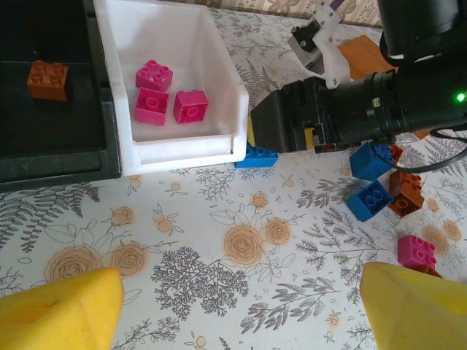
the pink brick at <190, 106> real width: 3.7 cm
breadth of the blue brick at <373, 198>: 3.1 cm
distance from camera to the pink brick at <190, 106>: 31.2 cm
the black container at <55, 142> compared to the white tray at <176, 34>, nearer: the black container
